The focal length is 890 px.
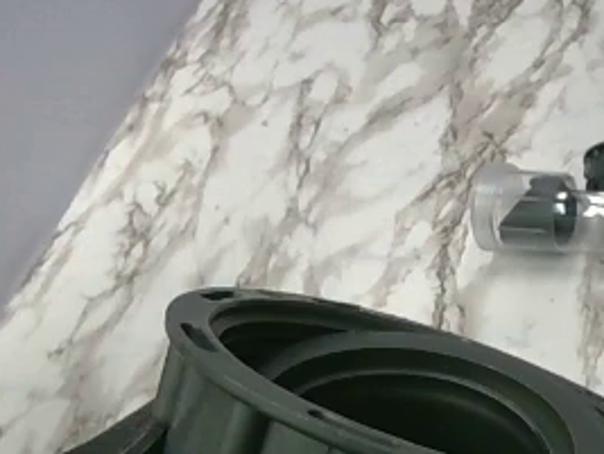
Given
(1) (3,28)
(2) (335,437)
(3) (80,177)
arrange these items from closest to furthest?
(2) (335,437), (1) (3,28), (3) (80,177)

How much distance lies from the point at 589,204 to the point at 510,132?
0.13 metres

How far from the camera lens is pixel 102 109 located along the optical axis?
0.88m

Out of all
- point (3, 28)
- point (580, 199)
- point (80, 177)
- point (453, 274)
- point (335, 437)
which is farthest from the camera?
point (80, 177)

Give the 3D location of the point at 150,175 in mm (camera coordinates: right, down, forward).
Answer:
(-127, -44, 811)

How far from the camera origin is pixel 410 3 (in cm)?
79.0

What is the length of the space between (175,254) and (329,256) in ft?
0.47

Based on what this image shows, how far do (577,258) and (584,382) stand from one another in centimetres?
8.9

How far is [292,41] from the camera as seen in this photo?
0.84m

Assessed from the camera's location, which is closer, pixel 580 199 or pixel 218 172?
pixel 580 199

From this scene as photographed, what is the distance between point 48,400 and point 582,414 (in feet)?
2.07

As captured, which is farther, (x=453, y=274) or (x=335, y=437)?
(x=453, y=274)

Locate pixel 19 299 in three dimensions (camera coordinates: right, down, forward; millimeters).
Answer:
(-230, 62, 790)

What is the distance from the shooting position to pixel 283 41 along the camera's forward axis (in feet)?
2.77

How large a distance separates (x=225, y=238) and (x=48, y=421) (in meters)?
0.18

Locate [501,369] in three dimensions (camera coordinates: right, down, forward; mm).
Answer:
(30, 21, 130)

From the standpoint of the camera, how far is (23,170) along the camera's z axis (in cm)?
81.4

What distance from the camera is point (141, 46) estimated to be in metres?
0.91

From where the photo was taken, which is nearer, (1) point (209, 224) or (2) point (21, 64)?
(1) point (209, 224)

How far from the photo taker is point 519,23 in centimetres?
70.8

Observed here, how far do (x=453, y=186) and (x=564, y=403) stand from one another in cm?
52.1

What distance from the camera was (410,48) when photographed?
75.2 cm

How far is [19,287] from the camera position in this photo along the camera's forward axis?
800 mm
